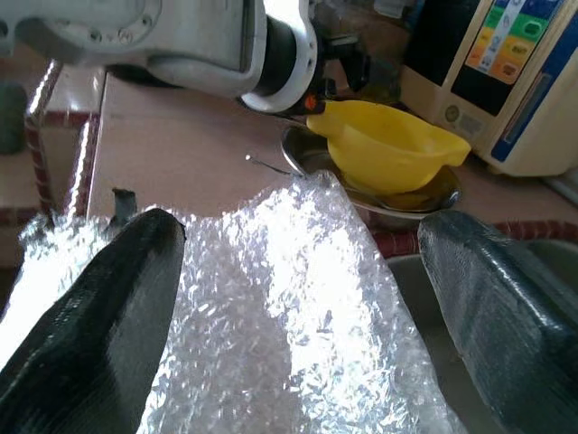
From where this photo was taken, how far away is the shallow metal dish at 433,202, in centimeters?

Somewhere near 30.0 cm.

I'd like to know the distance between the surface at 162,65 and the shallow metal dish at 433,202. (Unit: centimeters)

Approximately 22.8 cm.

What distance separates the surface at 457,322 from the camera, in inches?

It's 3.2 in away.

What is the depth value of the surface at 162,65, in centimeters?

It's 18.6 cm away.

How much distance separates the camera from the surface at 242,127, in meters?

I'd say 0.384 m.

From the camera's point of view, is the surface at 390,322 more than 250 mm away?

no

